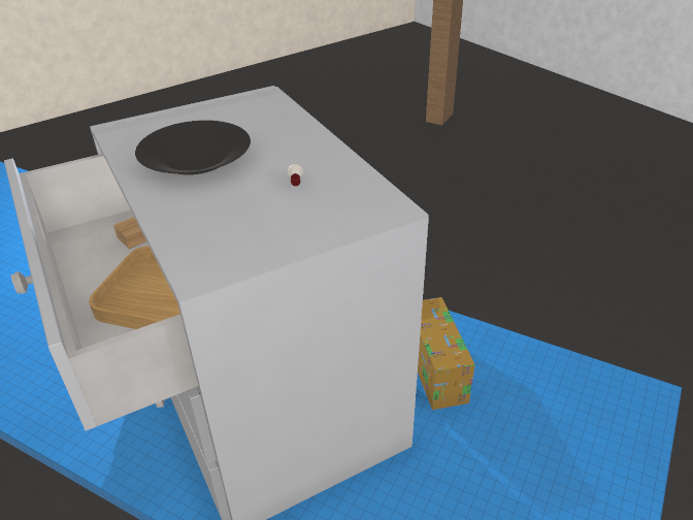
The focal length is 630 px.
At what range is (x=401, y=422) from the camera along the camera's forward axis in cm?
94.1

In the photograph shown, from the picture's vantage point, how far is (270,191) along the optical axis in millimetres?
779

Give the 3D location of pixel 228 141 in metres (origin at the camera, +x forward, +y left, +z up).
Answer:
(0.868, 0.163, 0.163)

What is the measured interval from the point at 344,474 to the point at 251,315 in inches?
15.25

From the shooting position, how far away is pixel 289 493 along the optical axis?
896mm

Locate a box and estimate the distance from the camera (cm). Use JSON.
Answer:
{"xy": [443, 357], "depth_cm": 101.3}

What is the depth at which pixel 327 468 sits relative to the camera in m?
0.91

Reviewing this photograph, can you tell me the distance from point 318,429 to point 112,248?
400 millimetres

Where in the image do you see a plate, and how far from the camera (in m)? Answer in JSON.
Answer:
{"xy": [193, 147], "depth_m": 0.867}

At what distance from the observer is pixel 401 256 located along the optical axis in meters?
0.74

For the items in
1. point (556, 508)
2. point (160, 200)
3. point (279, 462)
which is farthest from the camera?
point (556, 508)

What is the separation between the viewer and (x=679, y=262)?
263.1cm

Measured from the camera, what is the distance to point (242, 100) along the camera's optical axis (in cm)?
99.6

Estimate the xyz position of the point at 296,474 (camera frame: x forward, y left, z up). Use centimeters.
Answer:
(87.9, 7.0, -29.9)

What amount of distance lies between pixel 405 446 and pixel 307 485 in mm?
171

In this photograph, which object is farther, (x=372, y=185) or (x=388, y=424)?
(x=388, y=424)

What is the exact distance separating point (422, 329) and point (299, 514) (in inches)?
13.92

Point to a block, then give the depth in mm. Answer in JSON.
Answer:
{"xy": [129, 233], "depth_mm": 915}

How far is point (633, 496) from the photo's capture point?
0.92 meters

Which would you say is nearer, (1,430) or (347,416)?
(347,416)
